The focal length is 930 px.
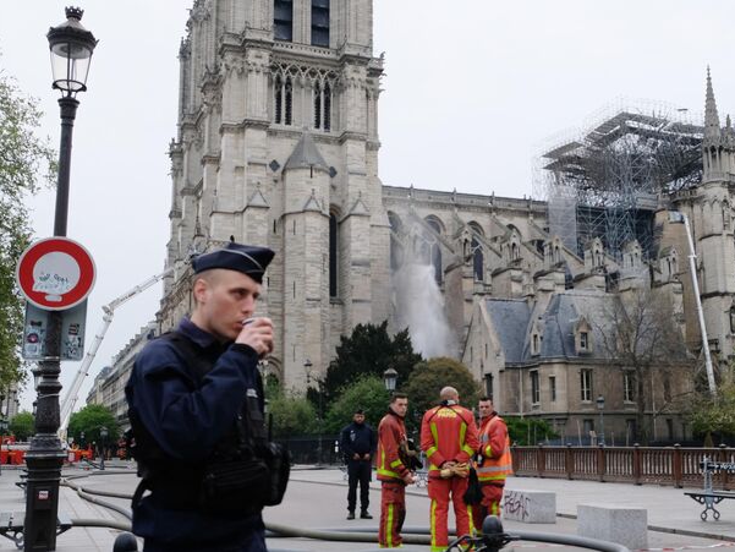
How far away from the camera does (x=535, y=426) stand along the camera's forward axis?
44.8 meters

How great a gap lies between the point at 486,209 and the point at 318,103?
18267mm

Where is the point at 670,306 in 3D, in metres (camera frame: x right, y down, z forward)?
(18.36, 1.85, 55.88)

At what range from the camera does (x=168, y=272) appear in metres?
73.0

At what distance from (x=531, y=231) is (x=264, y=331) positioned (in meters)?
71.7

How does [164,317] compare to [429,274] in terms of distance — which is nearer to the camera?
[429,274]

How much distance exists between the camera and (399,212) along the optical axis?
6790cm

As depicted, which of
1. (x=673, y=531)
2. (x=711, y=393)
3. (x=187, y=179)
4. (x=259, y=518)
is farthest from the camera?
(x=187, y=179)

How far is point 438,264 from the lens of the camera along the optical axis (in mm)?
64785

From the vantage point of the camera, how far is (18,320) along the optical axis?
31147 millimetres

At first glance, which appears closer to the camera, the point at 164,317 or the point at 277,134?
the point at 277,134

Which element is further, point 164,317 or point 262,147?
point 164,317

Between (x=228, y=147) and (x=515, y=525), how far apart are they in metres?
46.6

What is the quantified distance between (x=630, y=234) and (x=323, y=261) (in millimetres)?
24934

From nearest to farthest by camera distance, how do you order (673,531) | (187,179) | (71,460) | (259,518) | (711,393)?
(259,518)
(673,531)
(711,393)
(71,460)
(187,179)

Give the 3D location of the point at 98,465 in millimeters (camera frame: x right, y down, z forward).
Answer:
(-13832, 9756, 48768)

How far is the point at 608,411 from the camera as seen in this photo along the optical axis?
5045 cm

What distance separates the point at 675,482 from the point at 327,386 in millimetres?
28170

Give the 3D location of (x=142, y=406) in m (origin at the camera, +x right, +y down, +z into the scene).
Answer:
(-0.73, 0.42, 3.06)

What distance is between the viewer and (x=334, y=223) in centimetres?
6106

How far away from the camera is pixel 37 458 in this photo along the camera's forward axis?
8344 millimetres

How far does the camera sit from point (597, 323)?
53198 millimetres

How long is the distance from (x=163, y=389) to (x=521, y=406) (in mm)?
49283
